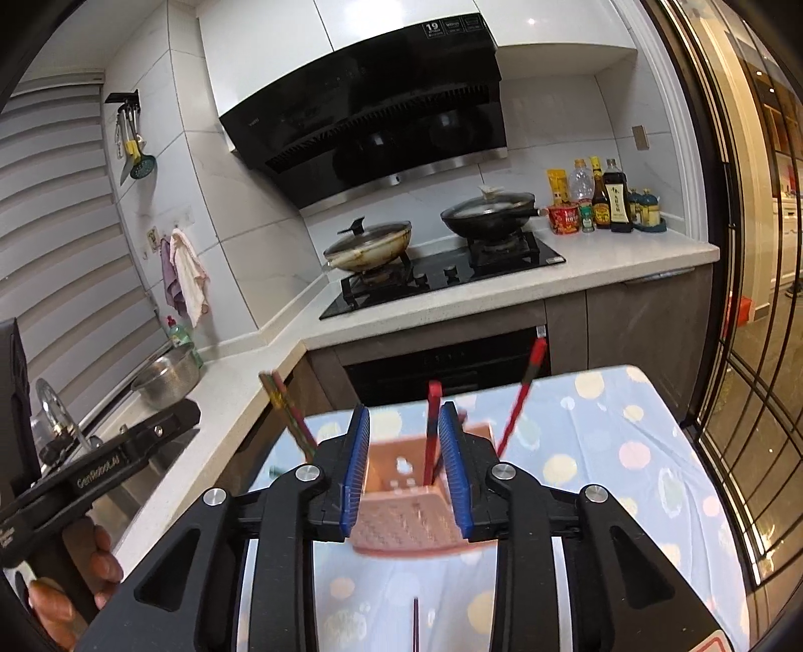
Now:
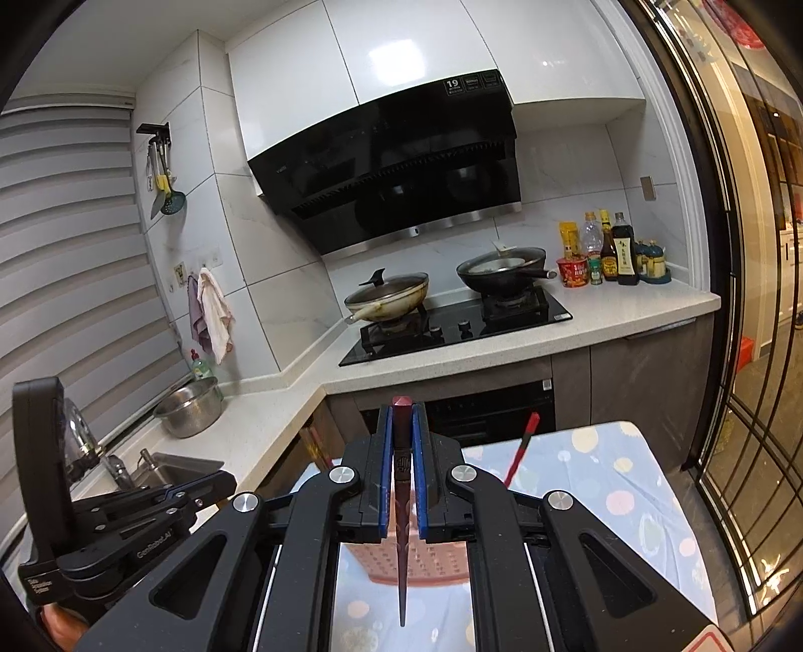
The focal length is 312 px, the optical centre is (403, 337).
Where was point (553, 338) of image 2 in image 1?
[547, 281]
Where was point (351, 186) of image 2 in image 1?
[327, 135]
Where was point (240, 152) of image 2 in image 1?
[211, 109]
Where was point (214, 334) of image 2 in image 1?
[188, 296]
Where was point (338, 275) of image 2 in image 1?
[317, 229]
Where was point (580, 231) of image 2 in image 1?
[570, 179]
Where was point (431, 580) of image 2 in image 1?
[424, 551]
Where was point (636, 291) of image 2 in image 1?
[630, 238]
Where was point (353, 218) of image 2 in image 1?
[331, 171]
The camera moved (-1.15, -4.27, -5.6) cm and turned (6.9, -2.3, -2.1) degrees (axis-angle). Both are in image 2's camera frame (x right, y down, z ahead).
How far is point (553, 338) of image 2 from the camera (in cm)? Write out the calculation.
Match in image 1: (547, 281)
Lens distortion: too large to triangulate
Estimated depth ≈ 75.0 cm
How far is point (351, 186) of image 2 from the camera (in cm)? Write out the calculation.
Match in image 1: (327, 135)
Lens distortion: too large to triangulate
Estimated depth ≈ 101.3 cm
